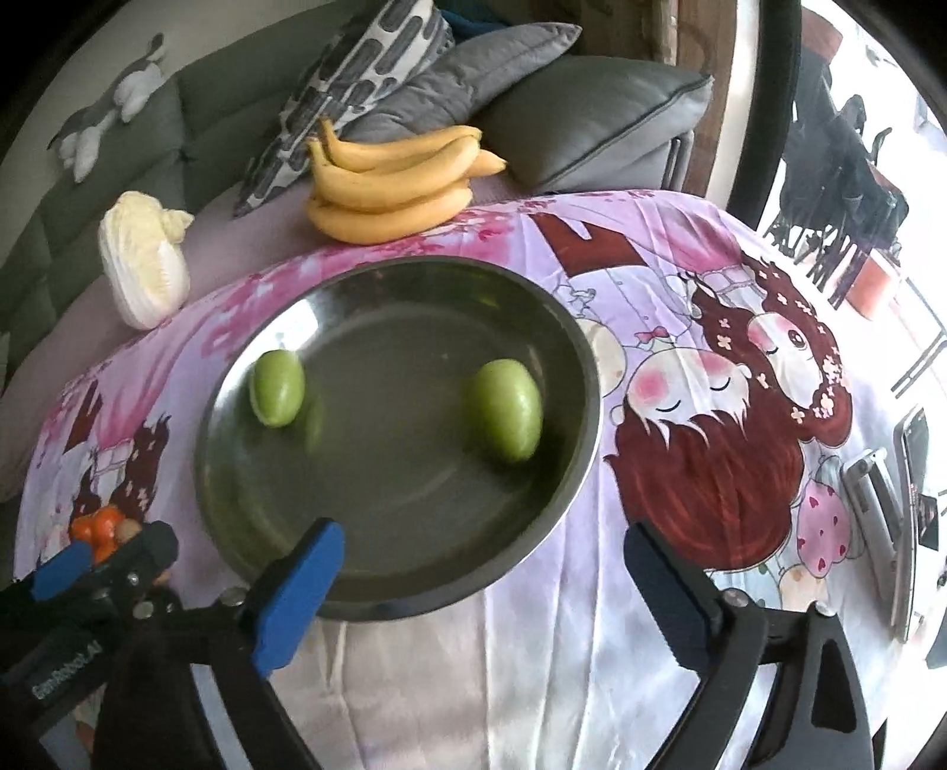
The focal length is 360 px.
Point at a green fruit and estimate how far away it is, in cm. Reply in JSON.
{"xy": [504, 394], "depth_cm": 17.7}
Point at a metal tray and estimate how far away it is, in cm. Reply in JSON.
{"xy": [389, 340], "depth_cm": 24.8}
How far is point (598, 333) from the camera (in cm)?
23.5
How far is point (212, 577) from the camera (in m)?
0.160
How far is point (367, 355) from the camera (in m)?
0.242
